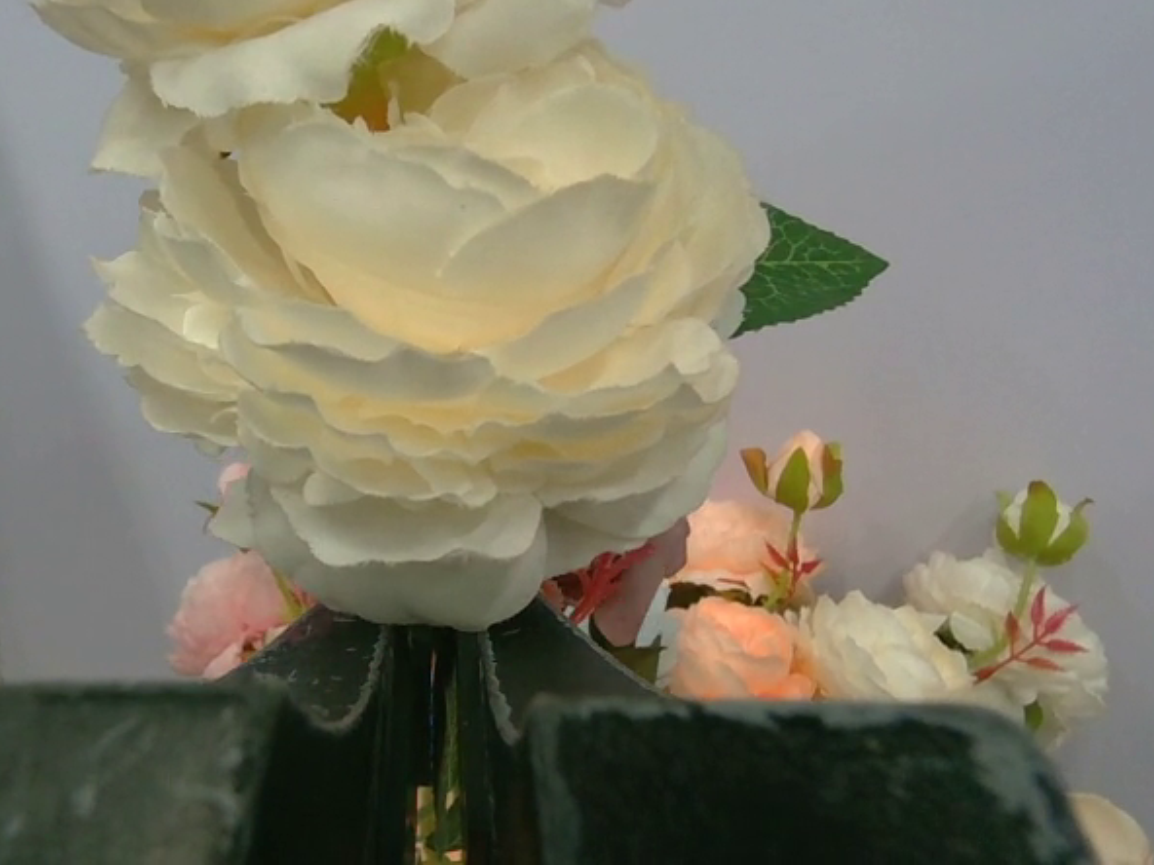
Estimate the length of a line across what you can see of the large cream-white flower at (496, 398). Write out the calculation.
Real span ≈ 5.3 cm
Opposite edges: (346, 123), (585, 561)
Apparent span = √((585 − 346)² + (561 − 123)²) = 499 px
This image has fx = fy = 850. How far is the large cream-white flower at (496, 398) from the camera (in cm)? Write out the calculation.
Distance from the camera = focal length × real span / apparent span = 850 × 5.3 / 499 = 9.0 cm
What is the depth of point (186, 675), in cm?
32.9
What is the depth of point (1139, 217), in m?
0.286
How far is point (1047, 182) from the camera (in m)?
0.296
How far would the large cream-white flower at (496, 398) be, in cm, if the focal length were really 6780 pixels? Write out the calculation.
Distance from the camera = focal length × real span / apparent span = 6780 × 5.3 / 499 = 72.0 cm
